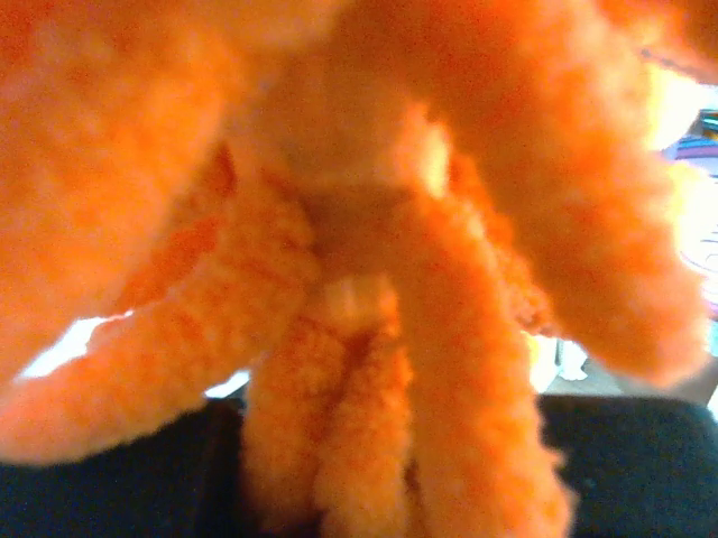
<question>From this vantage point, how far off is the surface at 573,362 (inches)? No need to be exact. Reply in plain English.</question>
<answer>Seen from the camera, the surface at 573,362 lies at a depth of 16 in.</answer>
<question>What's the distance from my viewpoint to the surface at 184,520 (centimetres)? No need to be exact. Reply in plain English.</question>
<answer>The surface at 184,520 is at a depth of 3 cm.</answer>
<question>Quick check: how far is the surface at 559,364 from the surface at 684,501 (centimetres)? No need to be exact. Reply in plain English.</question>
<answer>A straight line from the surface at 559,364 to the surface at 684,501 would be 43 cm long.</answer>
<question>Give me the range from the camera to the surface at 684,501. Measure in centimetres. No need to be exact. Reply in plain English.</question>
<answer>The surface at 684,501 sits 3 cm from the camera.</answer>
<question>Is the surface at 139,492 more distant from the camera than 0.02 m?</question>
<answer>Yes.</answer>
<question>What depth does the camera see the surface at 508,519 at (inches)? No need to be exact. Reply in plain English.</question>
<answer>Along the camera's viewing axis, the surface at 508,519 is 1 in out.</answer>
